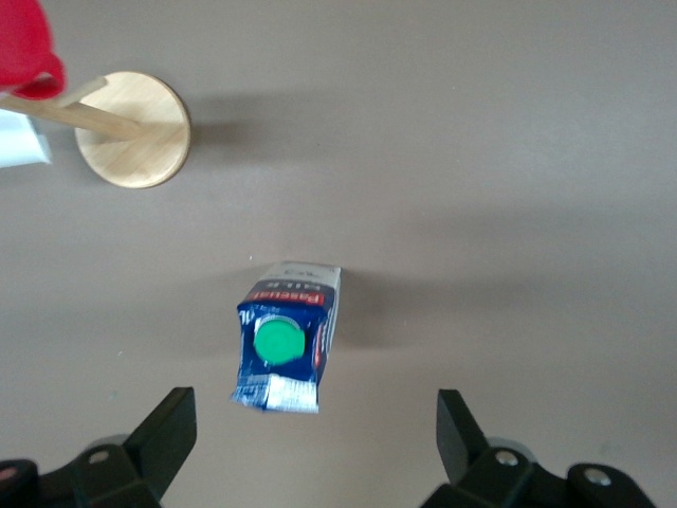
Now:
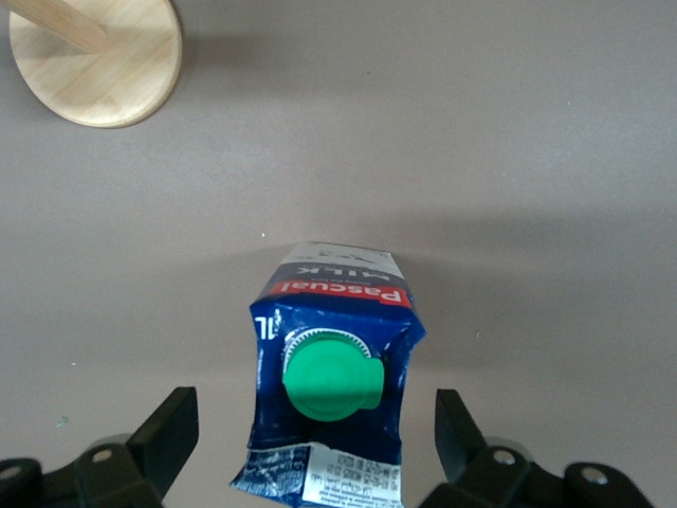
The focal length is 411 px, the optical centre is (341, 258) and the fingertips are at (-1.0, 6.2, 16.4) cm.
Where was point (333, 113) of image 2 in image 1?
[296, 173]
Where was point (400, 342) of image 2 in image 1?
[315, 323]
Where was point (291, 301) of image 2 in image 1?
[259, 303]
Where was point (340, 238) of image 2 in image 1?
[304, 258]
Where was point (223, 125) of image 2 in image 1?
[220, 184]
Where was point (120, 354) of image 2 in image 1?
[153, 344]
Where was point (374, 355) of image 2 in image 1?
[301, 330]
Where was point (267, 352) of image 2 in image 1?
[245, 332]
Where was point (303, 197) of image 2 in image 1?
[277, 231]
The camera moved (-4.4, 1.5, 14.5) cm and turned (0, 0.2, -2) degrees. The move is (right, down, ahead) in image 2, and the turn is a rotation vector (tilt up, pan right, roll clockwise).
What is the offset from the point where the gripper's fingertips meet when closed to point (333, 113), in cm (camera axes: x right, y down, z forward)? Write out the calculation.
Same point in image 1: (296, 173)
Lens distortion: small
With the camera's turn undone = (296, 173) rotated by (0, -0.2, 2) degrees = (298, 171)
Shift in y = 171 − 113 = 58 px
Pixels from centre = 171 − 258 = -87 px
Depth = (focal length × move down − pixels from centre × move ahead) / shift = (411 × 1.5 − (-87) × 14.5) / 58 = (616.5 − (-1261.5)) / 58 = 1878 / 58 = 32.4 cm
Right of the camera = (x − centre x) × depth / focal length = (333 − 341) × 32.4 / 411 = -0.6 cm
Down from the camera = (y − centre y) × depth / focal length = (113 − 258) × 32.4 / 411 = -11.4 cm
Offset = (right, down, depth) − fingertips = (-0.6, -11.4, 32.4) − (-1.0, 6.2, 16.4) = (0.4, -17.6, 16.0) cm
Would closing now pinch that exact spot? no
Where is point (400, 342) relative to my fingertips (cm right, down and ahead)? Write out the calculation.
Same point in image 1: (315, 323)
Lens distortion: small
With the camera's turn undone = (315, 323) rotated by (0, -0.2, 2) degrees = (311, 322)
Shift in x = 311 − 400 = -89 px
Pixels from centre = 311 − 341 = -30 px
Depth = (focal length × move right − pixels from centre × move ahead) / shift = (411 × (-4.4) − (-30) × 14.5) / (-89) = (-1808.4 − (-435)) / (-89) = -1373.4 / (-89) = 15.4 cm
Right of the camera = (x − centre x) × depth / focal length = (400 − 341) × 15.4 / 411 = 2.2 cm
Down from the camera = (y − centre y) × depth / focal length = (342 − 258) × 15.4 / 411 = 3.1 cm
Offset = (right, down, depth) − fingertips = (2.2, 3.1, 15.4) − (-1.0, 6.2, 16.4) = (3.2, -3.1, -1.0) cm
Would closing now pinch that exact spot? no
